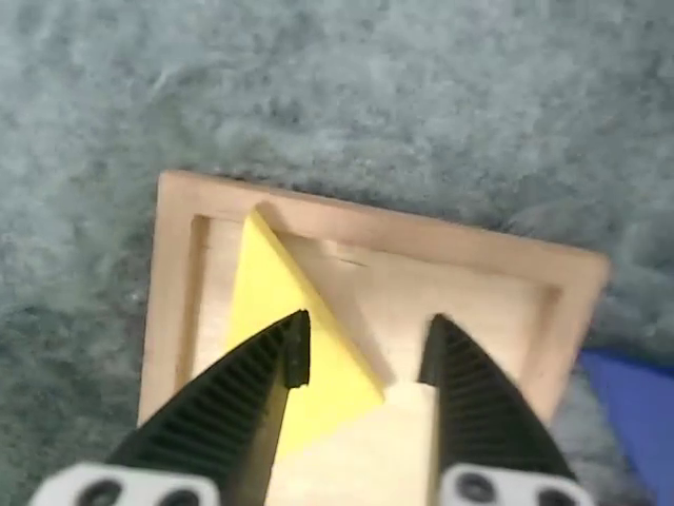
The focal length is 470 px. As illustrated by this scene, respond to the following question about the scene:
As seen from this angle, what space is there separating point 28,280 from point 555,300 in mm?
156

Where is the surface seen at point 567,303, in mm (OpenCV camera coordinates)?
(60, 14, 130)

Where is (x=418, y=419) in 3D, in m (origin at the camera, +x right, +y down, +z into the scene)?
(0.022, 0.052, 0.149)

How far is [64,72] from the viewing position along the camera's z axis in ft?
0.421

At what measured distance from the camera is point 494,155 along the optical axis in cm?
13.0

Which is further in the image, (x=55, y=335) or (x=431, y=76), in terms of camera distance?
(x=55, y=335)

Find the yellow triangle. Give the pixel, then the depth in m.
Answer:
(269,290), 0.125 m

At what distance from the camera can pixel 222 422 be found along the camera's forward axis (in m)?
0.089

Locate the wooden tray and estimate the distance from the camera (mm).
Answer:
[421,237], 128 mm

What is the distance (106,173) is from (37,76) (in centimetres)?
3.1

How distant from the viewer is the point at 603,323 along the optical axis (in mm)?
140

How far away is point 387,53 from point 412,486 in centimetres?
13.2

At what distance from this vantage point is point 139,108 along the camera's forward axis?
130 mm

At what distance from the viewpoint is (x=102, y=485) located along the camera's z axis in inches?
2.83

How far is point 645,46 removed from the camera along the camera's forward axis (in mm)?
121

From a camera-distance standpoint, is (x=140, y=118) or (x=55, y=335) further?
(x=55, y=335)

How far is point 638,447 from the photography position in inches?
5.54
